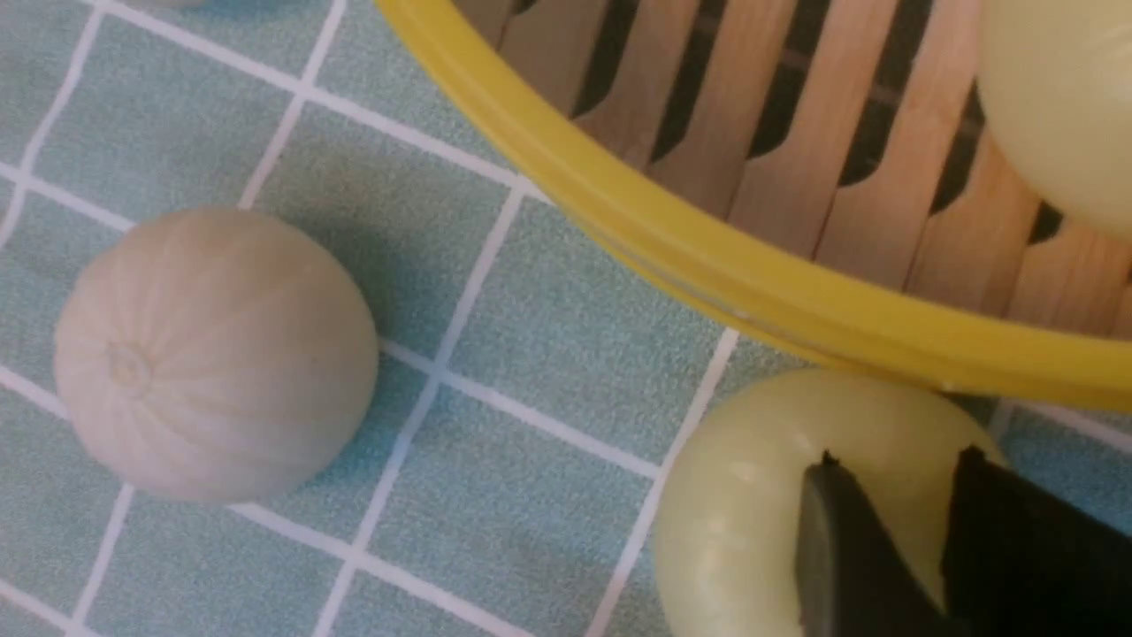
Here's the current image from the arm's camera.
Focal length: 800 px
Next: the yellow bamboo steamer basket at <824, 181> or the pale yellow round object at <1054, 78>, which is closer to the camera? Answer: the pale yellow round object
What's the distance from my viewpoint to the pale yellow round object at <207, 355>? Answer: 12.2 cm
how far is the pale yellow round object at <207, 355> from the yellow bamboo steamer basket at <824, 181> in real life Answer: 9.6 cm
